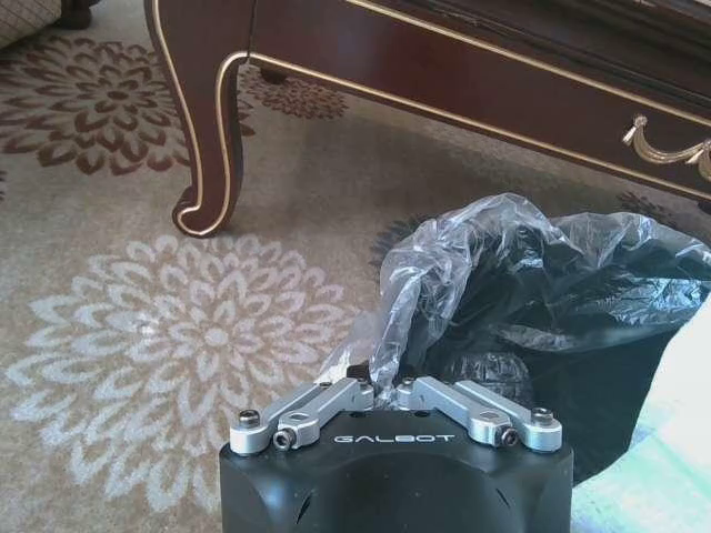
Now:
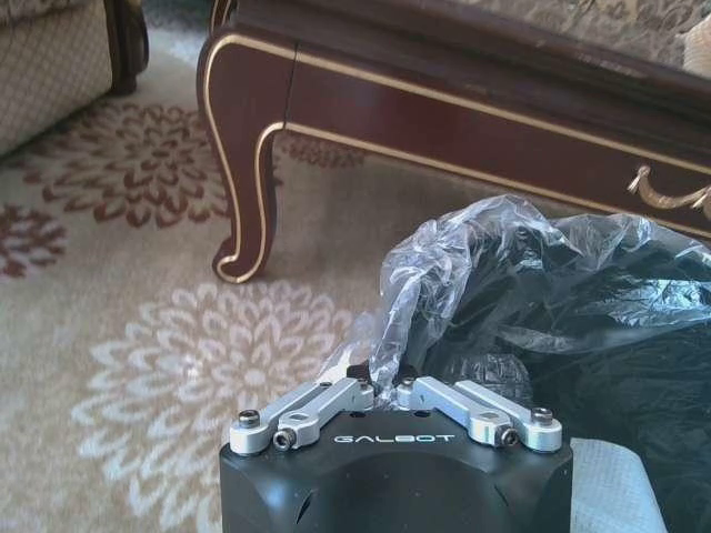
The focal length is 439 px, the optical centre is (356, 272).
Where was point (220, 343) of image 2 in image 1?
[179, 300]
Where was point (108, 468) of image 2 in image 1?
[47, 432]
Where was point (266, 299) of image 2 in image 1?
[231, 254]
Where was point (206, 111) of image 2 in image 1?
[158, 38]
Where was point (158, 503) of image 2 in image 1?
[104, 470]
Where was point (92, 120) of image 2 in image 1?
[39, 54]
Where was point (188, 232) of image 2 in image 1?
[146, 181]
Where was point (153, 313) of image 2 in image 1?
[105, 266]
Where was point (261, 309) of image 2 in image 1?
[226, 264]
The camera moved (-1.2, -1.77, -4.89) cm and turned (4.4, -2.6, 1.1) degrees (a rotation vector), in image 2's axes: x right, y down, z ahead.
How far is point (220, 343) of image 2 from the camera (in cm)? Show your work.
Same point in image 1: (179, 300)
Lens distortion: small
Corrected for the turn = (179, 300) rotated by (-4.4, 2.6, -1.1) degrees = (201, 337)
Disparity in x = 201 - 220 = -19 px
Pixels from centre = 201 - 356 = -155 px
Depth = (focal length * move right - pixels from centre * move ahead) / disparity = (439 * (-1.2) - (-155) * (-4.89)) / (-19) = (-526.8 - 757.95) / (-19) = -1284.75 / (-19) = 67.6 cm
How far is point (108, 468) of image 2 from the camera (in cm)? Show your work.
Same point in image 1: (47, 432)
Lens distortion: small
Corrected for the turn = (47, 432) rotated by (-4.4, 2.6, -1.1) degrees = (70, 472)
Disparity in x = 70 - 108 = -38 px
Pixels from centre = 70 - 356 = -286 px
Depth = (focal length * move right - pixels from centre * move ahead) / disparity = (439 * (-1.2) - (-286) * (-4.89)) / (-38) = (-526.8 - 1398.54) / (-38) = -1925.34 / (-38) = 50.7 cm
